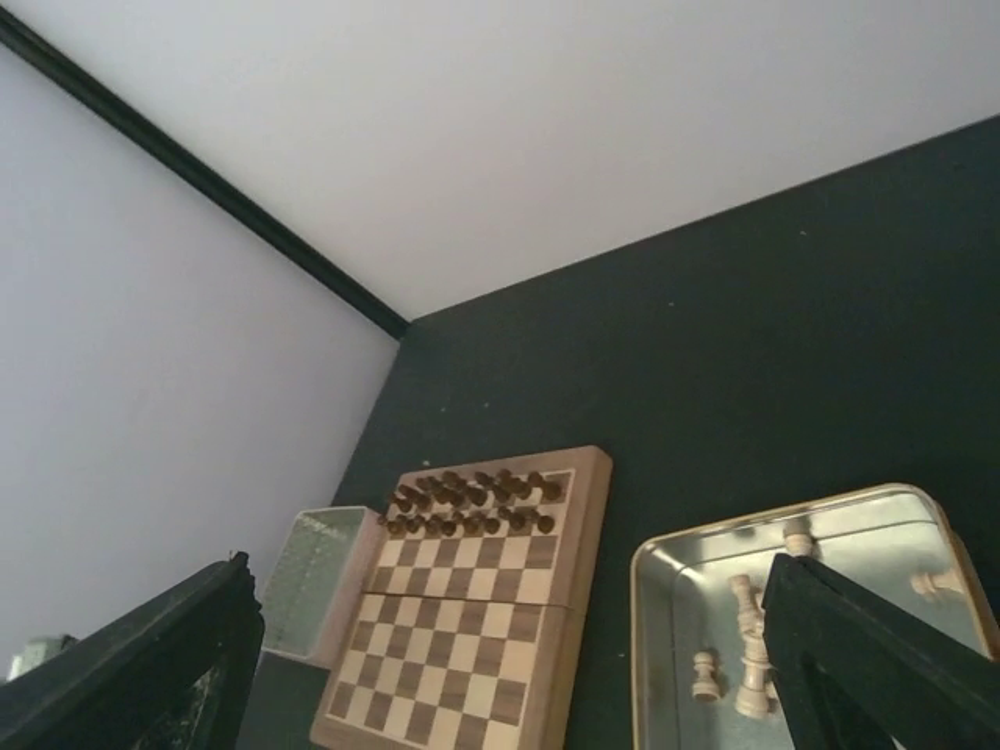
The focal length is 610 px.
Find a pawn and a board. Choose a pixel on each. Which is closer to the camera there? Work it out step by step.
Pawn: at (707, 691), depth ≈ 37.5 cm
Board: at (460, 655), depth ≈ 51.8 cm
Comparison: 37.5 < 51.8
Answer: pawn
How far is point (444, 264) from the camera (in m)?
0.905
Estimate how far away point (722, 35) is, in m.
0.510
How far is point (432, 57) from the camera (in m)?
0.612
